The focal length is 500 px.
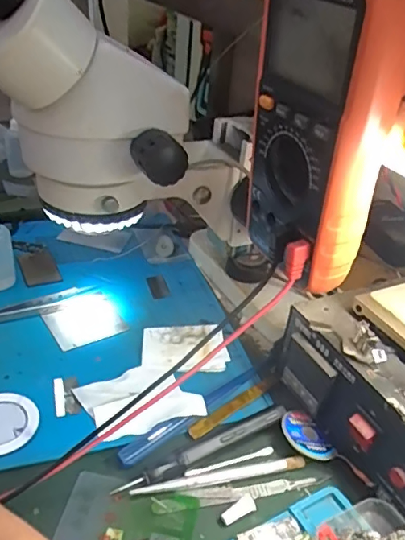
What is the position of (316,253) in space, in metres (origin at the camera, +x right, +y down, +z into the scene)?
(0.068, -0.009, 0.303)

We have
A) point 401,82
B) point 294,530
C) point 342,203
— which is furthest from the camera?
point 294,530

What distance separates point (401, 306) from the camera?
1.233ft

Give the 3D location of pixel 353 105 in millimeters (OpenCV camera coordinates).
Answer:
(72, -79, 247)

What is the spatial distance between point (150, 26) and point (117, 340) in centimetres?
208.1

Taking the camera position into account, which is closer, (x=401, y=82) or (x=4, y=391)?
(x=401, y=82)

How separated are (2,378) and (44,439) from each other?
75mm

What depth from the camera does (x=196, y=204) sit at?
16.98 inches

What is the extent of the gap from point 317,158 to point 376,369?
0.15m

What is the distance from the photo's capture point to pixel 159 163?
0.33 metres

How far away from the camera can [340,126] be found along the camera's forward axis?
25.3cm

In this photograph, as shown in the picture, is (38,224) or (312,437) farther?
(38,224)

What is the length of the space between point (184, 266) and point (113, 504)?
29.0 centimetres

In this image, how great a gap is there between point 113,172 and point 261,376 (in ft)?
0.69

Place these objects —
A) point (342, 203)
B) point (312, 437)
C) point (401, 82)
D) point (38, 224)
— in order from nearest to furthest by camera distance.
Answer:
point (401, 82) < point (342, 203) < point (312, 437) < point (38, 224)

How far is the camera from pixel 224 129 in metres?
0.46

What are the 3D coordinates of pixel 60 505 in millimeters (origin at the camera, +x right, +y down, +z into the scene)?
(-94, 156, 328)

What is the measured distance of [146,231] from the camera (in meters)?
0.61

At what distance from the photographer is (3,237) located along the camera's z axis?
19.32 inches

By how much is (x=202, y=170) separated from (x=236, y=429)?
206 mm

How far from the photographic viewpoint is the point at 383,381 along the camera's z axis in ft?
1.09

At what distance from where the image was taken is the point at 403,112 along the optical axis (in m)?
0.27
